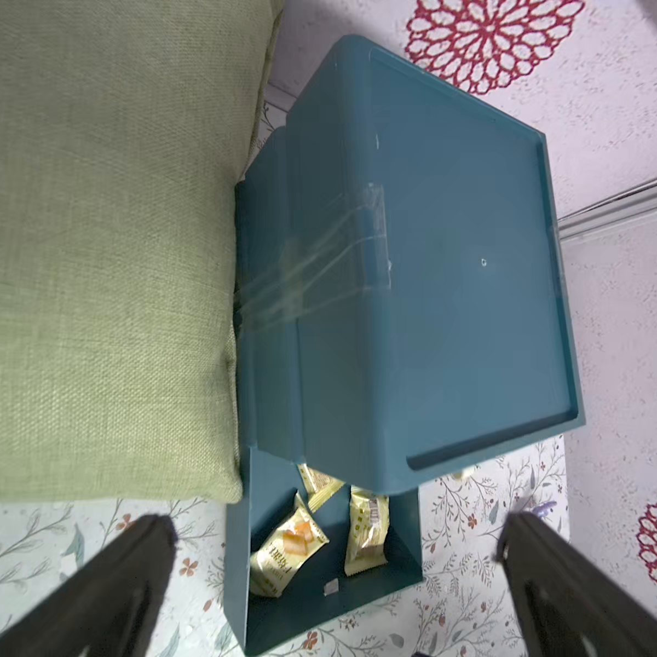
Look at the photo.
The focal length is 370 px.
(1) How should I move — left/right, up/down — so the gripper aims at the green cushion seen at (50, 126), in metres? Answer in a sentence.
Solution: Aligning the claw with the green cushion in the gripper frame takes 0.146 m left and 0.088 m up.
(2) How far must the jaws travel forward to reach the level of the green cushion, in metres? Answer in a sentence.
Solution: The green cushion lies ahead of the gripper tips, along the gripper axis, by 0.141 m.
